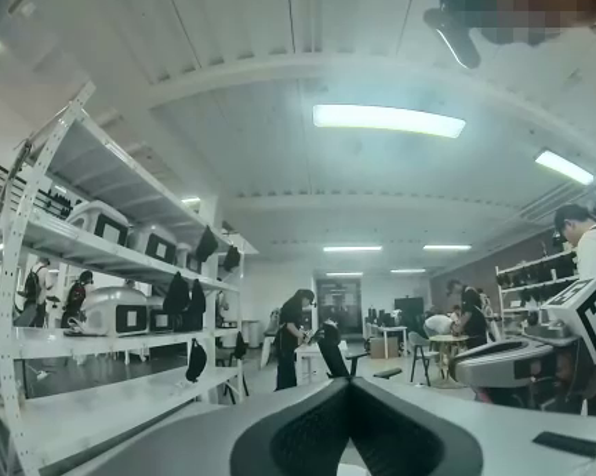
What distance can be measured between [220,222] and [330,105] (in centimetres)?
210.5

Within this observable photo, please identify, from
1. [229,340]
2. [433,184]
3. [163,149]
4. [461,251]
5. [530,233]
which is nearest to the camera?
[163,149]

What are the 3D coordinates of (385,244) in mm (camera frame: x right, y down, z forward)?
(2236, 130, 5055)

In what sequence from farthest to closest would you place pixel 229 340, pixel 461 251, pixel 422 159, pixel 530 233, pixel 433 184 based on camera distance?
pixel 229 340 → pixel 461 251 → pixel 530 233 → pixel 433 184 → pixel 422 159

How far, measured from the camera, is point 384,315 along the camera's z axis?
15.837ft

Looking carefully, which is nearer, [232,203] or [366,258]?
[232,203]

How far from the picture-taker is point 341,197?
320.3cm

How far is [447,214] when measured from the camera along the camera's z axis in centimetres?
323.0

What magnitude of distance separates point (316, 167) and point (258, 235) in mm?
2388

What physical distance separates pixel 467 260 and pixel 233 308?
6.722 metres

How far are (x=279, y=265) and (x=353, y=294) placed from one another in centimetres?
213.9

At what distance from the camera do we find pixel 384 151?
7.388 feet

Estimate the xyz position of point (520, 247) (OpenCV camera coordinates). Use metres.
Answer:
(5.177, -0.039, 3.244)

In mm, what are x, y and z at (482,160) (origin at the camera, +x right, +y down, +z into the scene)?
(2250, -1116, 2011)

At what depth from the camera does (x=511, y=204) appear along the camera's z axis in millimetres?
2695

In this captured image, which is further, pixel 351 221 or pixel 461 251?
pixel 461 251

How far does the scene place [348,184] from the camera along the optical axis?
294.9cm

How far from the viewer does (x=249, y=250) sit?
5743mm

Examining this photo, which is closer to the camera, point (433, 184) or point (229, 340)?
point (433, 184)

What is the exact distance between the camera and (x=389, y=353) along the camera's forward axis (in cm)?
431.7

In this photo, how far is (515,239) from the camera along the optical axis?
346.4 centimetres

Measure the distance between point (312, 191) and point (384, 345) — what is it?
13.387ft

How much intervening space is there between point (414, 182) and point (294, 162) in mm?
1706
